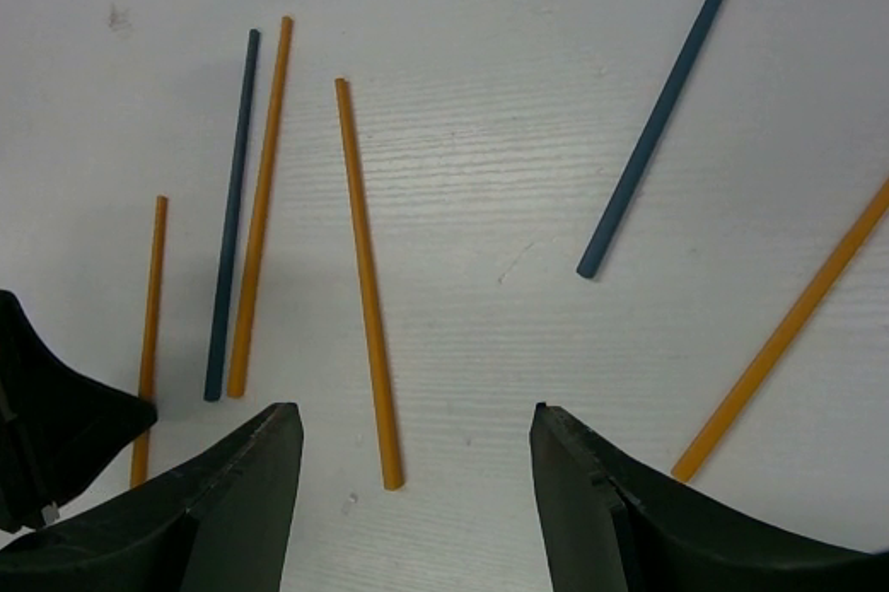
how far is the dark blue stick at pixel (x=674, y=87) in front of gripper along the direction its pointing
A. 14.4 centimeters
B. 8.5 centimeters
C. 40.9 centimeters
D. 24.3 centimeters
A
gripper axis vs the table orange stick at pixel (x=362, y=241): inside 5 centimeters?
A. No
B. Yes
A
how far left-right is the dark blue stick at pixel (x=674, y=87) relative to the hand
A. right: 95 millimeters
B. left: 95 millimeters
A
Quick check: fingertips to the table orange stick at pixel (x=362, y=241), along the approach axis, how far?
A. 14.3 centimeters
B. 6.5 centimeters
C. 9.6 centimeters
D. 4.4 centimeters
A
